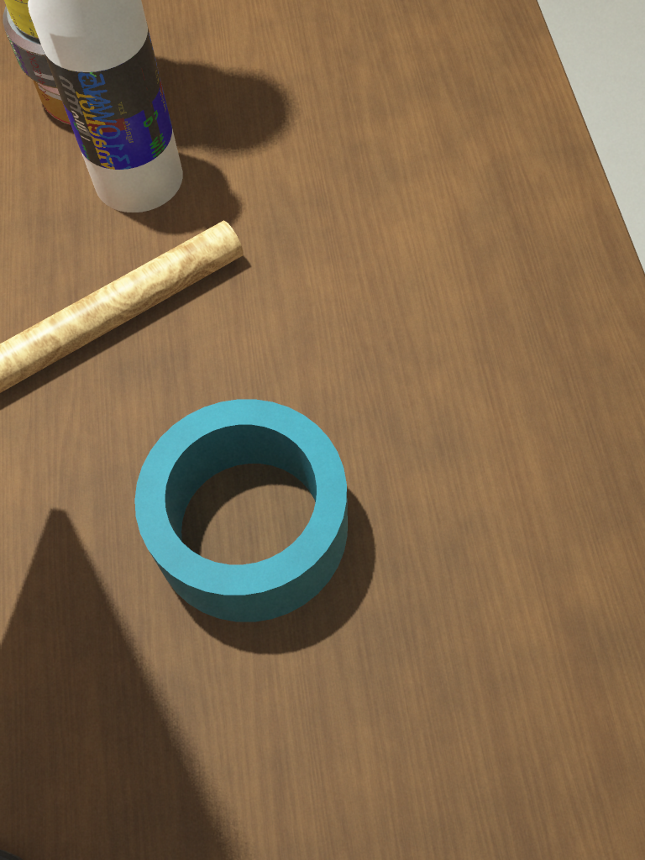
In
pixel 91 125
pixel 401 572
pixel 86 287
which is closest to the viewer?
pixel 401 572

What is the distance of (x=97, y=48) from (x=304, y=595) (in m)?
0.31

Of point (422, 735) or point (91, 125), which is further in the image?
point (91, 125)

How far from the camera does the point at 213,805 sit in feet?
1.41

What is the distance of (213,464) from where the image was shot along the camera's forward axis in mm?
497

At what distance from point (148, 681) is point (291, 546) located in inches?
4.10

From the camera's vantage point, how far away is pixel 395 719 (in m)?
0.44

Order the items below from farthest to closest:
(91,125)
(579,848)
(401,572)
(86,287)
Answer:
(86,287), (91,125), (401,572), (579,848)

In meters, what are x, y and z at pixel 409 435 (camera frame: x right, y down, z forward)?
(0.050, 0.003, 0.515)

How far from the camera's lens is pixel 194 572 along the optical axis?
43.2 centimetres

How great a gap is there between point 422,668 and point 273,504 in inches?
4.69

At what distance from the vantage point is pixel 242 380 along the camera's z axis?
0.54 meters

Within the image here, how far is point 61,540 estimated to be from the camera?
0.49m

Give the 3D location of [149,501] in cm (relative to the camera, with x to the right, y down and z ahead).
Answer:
(-8.6, 3.6, 44.9)

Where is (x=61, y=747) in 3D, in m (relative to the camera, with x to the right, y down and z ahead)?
(-0.128, 0.156, 0.443)

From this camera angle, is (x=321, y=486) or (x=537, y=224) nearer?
(x=321, y=486)

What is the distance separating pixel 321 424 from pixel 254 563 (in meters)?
0.12

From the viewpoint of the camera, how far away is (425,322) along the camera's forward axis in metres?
0.55

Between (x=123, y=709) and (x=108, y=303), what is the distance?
0.761ft

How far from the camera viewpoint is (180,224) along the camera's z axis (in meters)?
0.59

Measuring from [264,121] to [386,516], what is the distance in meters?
0.31

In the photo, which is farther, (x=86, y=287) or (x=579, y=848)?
(x=86, y=287)

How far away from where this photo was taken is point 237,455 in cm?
49.9
